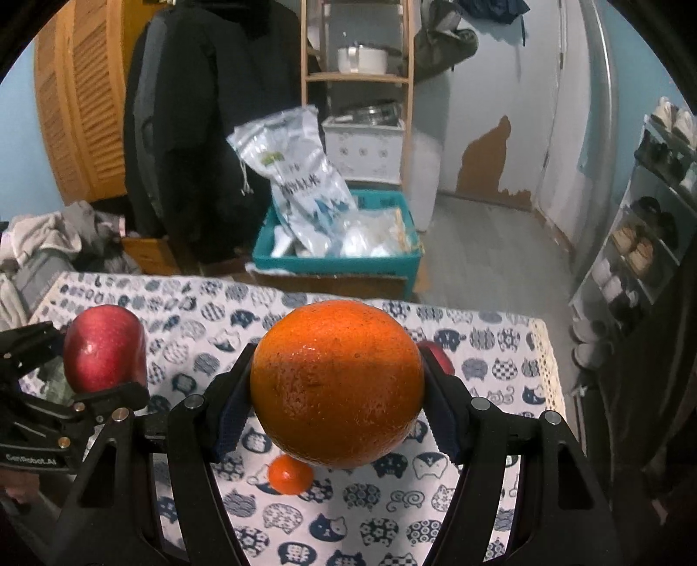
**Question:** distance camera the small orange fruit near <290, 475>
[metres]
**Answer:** 0.216 metres.

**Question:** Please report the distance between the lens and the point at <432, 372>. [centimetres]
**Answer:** 8.8 centimetres.

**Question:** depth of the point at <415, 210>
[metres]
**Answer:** 1.134 metres.

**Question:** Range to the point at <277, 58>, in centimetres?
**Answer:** 54.4 centimetres.

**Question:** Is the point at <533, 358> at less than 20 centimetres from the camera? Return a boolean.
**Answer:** False

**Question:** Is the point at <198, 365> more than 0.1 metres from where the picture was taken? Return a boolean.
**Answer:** True

